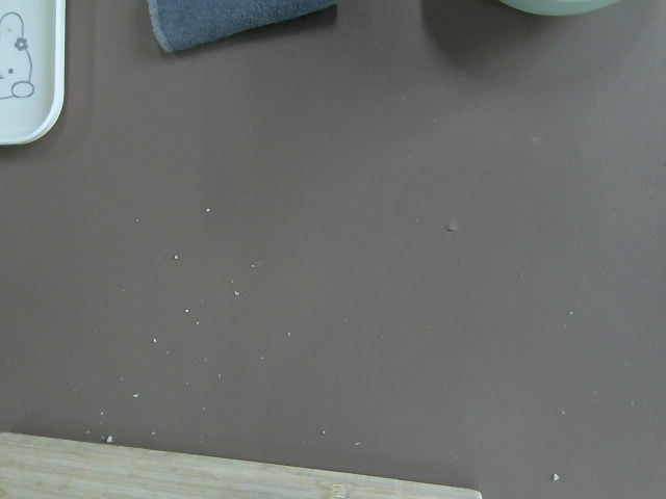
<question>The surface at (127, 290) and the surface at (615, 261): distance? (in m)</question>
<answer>0.313 m</answer>
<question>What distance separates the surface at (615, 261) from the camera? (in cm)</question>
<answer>28.3 cm</answer>
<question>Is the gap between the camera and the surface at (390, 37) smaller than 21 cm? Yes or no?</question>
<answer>no</answer>
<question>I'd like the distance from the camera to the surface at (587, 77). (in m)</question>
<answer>0.287 m</answer>
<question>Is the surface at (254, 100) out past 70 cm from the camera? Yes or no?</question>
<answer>no</answer>
